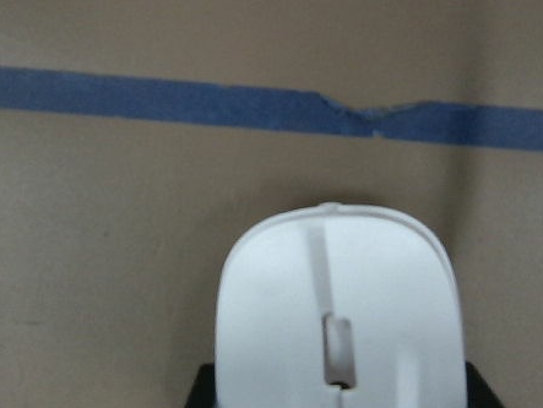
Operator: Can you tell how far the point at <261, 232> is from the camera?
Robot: roughly 13.0 cm
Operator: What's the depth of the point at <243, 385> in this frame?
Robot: roughly 13.1 cm
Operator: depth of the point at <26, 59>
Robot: roughly 13.6 cm
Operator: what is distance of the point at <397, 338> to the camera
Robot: roughly 12.7 cm
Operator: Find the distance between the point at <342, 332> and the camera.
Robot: roughly 12.8 cm
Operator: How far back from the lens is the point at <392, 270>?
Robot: roughly 12.7 cm
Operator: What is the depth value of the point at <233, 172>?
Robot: roughly 14.0 cm
